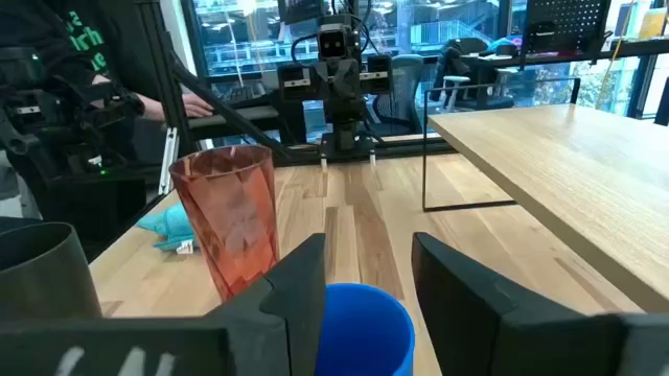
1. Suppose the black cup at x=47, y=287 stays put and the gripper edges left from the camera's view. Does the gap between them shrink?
yes
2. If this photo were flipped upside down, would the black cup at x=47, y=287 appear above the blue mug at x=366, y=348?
no
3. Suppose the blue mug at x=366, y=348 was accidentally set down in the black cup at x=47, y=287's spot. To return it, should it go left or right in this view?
right
